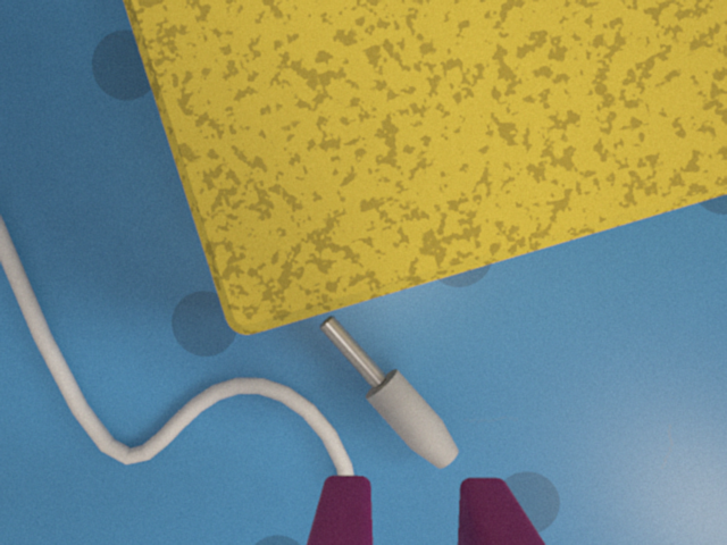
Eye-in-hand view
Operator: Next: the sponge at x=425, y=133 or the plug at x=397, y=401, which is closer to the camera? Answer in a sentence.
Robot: The nearer one is the sponge.
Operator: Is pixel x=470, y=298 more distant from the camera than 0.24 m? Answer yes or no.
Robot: no
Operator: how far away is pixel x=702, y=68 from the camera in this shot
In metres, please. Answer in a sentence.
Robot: That's 0.096 m.
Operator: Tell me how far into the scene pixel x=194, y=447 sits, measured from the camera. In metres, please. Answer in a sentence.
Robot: Its depth is about 0.136 m.
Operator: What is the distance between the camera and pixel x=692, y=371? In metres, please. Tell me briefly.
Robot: Estimated at 0.132 m.
